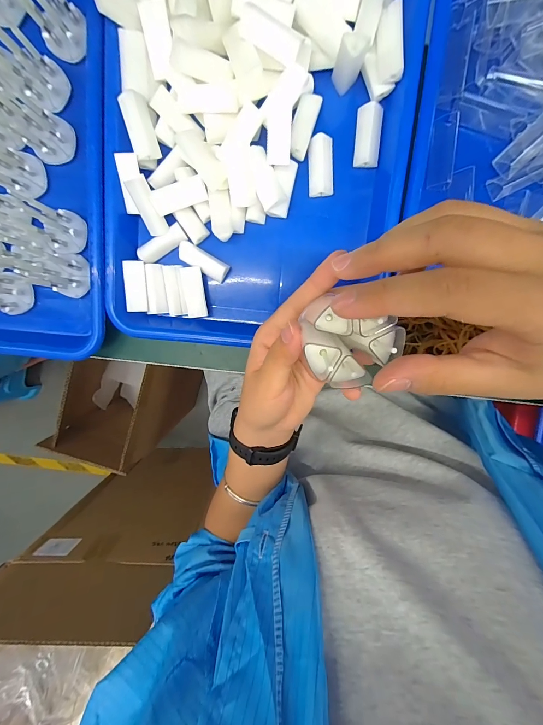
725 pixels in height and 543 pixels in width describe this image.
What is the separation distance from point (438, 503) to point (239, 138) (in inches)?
12.65

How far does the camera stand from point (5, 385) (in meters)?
0.950

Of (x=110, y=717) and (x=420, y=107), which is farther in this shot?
(x=420, y=107)

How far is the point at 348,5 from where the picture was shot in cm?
24.1

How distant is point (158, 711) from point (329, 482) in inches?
7.27

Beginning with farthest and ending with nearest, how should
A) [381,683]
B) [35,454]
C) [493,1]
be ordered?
[35,454] > [493,1] > [381,683]

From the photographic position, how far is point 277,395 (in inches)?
8.61

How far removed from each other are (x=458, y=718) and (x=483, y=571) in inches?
2.82

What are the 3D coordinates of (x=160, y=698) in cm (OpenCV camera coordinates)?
(-6.2, 18.8, 17.9)

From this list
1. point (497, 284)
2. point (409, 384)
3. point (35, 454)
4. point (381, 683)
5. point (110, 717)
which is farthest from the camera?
point (35, 454)

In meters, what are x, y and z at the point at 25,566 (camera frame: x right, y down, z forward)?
(-0.447, 0.370, 0.580)

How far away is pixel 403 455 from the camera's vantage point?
0.309 meters

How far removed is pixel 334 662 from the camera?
0.595ft

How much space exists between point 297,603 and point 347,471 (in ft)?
0.549

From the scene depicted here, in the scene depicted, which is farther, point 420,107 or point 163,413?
point 163,413

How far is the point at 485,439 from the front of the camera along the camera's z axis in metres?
0.289

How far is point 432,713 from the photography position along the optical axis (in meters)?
0.153

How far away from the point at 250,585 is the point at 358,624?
0.227 ft

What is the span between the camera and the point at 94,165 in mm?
270

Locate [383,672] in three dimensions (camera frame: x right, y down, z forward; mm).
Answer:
(60, 165, 170)

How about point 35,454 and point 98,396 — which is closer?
point 98,396

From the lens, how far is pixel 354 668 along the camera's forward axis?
0.577 feet

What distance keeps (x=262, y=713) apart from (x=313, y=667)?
0.102ft
